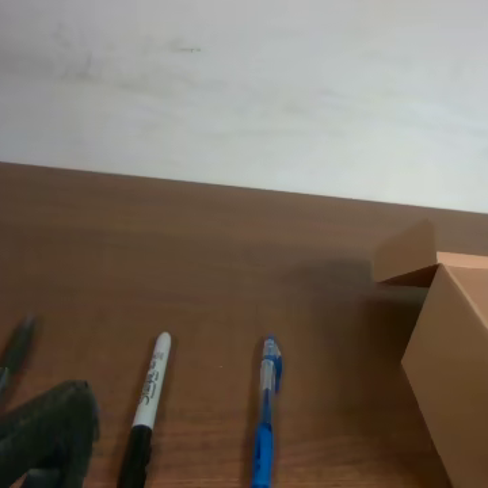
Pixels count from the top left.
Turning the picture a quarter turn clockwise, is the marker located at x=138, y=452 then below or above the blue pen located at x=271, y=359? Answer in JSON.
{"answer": "above"}
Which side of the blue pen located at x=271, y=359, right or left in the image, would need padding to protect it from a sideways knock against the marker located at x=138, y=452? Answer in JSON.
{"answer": "left"}
